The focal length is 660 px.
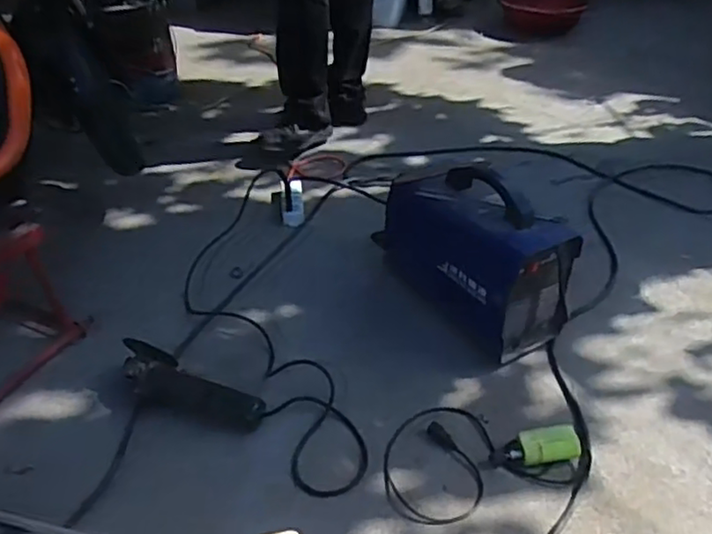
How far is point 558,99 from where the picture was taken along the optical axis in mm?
2194

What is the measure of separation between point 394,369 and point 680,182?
102.5cm

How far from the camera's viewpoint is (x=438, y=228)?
121.5cm

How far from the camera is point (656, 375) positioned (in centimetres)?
116.0

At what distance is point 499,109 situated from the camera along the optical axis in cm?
212.4

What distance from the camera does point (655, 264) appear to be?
1431mm

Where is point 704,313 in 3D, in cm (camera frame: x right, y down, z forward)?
(69.0, 9.2, 129.8)

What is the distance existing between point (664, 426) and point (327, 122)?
1.200 m

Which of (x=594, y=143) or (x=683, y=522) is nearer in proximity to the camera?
(x=683, y=522)

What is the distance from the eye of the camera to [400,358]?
1.192 m

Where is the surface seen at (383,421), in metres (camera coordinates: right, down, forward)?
(0.046, 0.256, 1.097)

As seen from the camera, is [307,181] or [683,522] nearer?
[683,522]

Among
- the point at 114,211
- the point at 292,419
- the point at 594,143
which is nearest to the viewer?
the point at 292,419

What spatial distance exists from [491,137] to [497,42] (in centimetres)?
83.4

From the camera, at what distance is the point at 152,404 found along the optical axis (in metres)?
1.148

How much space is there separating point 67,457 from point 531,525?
2.323 ft

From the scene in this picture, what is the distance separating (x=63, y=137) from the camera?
68.03 inches

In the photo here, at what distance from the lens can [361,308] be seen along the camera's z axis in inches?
51.19

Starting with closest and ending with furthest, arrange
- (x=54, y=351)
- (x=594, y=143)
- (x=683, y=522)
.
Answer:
(x=683, y=522)
(x=54, y=351)
(x=594, y=143)

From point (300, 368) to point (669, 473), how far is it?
24.15 inches

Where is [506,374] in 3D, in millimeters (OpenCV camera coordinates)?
(264, 188, 1160)

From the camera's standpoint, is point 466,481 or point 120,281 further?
point 120,281

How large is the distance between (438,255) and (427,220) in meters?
0.069
